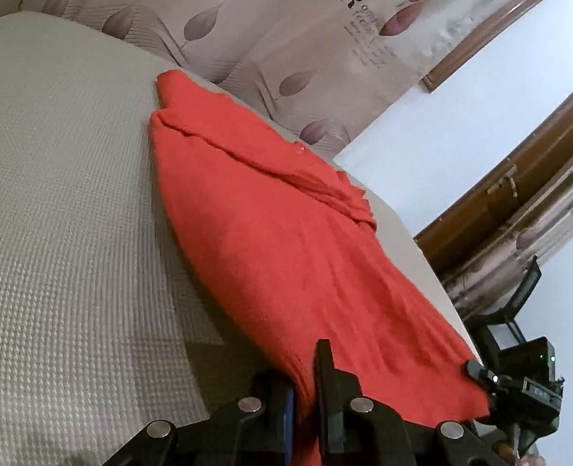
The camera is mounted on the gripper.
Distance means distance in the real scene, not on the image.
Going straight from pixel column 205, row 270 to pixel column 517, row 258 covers 152.3 centimeters.
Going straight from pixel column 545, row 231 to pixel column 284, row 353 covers 156.4 centimeters.
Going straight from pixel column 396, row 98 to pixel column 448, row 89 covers 17.9 centimeters.
